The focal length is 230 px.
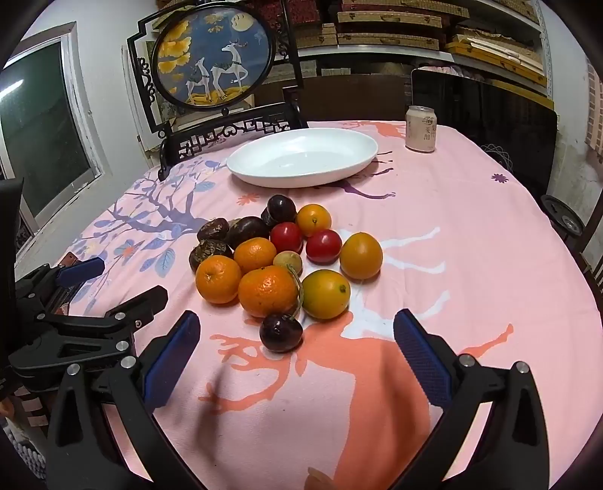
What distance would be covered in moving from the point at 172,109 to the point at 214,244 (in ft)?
5.43

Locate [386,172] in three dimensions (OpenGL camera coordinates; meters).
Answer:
(0.133, 0.112, -0.323)

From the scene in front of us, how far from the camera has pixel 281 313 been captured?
0.488 feet

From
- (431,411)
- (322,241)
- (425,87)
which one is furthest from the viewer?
(425,87)

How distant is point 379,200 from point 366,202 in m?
0.02

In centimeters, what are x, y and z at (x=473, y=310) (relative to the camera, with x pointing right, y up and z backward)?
(13.9, -5.1, -14.1)

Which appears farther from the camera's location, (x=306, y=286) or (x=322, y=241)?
(x=322, y=241)

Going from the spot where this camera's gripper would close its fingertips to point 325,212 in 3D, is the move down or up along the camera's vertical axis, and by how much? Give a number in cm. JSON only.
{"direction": "up", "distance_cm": 6.8}

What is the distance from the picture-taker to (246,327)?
169 millimetres

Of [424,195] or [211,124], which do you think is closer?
[424,195]

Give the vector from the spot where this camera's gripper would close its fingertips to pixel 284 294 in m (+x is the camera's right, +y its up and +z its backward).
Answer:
(-0.010, 0.004, -0.025)

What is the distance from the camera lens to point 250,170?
378 mm

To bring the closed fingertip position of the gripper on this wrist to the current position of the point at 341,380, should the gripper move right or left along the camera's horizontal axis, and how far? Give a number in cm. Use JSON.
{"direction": "right", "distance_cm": 2.6}

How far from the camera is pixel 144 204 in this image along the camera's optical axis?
39.0 centimetres

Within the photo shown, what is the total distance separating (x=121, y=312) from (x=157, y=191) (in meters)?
0.42

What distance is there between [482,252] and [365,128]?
468mm

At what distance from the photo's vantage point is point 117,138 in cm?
94.5

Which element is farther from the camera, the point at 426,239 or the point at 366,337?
the point at 426,239

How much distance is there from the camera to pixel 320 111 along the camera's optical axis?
42.54 inches

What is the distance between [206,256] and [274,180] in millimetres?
132

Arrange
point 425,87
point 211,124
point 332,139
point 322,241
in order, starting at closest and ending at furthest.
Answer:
point 322,241
point 332,139
point 211,124
point 425,87

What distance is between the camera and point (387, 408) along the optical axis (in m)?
0.11

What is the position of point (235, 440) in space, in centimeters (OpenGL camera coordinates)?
(-3.8, -11.9, -10.1)

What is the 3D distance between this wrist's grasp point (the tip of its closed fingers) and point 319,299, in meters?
0.03

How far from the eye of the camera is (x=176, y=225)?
0.964ft

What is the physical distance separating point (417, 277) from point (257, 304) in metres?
0.13

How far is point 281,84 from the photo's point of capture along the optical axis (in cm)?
103.6
